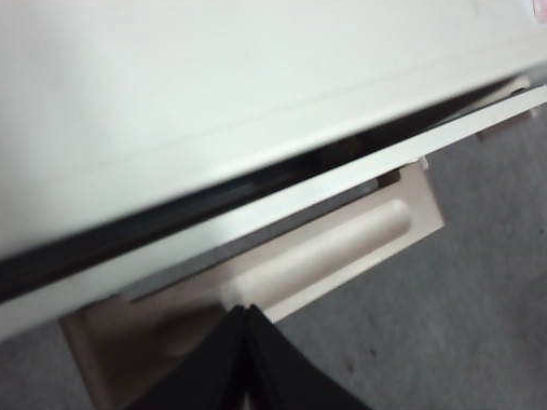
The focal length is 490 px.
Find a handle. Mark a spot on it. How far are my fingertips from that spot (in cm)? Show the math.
Where the fingertips would meet: at (248, 340), depth: about 12.3 cm
Handle: at (323, 256), depth: about 13.4 cm
Ahead = object depth - fingertip depth = 13.4 - 12.3 = 1.1 cm
Right of the fingertips: about 2.1 cm
Down from the fingertips: about -2.1 cm
Total distance = sqrt(ahead^2 + right^2 + down^2) = sqrt(1.1^2 + 2.1^2 + (-2.1)^2) = 3.2 cm
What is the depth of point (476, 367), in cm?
40.7
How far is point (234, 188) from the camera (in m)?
0.119
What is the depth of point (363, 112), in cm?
12.1
